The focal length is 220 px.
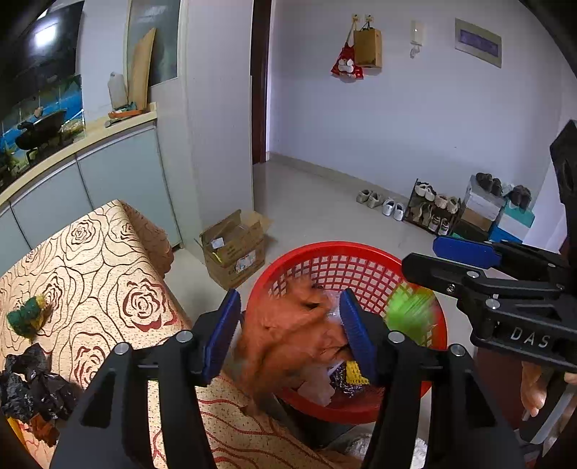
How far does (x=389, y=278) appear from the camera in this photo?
0.261 metres

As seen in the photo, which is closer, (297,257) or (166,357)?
(166,357)

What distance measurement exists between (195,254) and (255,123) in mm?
1482

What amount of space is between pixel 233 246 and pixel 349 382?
0.744 meters

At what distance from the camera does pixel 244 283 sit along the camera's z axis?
41.44 inches

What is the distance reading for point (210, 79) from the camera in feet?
1.951

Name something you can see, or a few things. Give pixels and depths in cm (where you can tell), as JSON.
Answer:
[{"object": "desk", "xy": [108, 274], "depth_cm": 20.0}, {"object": "green-and-yellow scrap", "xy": [27, 318]}, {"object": "cardboard box", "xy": [234, 249], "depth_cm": 91.6}, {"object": "red basket", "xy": [346, 249], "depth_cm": 27.0}]

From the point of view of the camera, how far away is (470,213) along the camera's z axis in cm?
118.5

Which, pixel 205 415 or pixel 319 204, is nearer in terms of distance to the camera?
pixel 205 415

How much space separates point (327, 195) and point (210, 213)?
3.576 ft

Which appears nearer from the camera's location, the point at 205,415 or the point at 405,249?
the point at 205,415

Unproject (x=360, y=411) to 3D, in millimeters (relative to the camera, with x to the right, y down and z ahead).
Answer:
(54, 128, 123)

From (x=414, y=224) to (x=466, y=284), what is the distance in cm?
167.2

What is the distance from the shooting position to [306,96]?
5.556 ft

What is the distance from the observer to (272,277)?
229 mm

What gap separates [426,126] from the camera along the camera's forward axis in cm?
124.6

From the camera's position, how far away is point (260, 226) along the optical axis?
1.008 metres

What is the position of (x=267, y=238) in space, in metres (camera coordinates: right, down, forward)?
(-0.120, -0.008, 1.309)
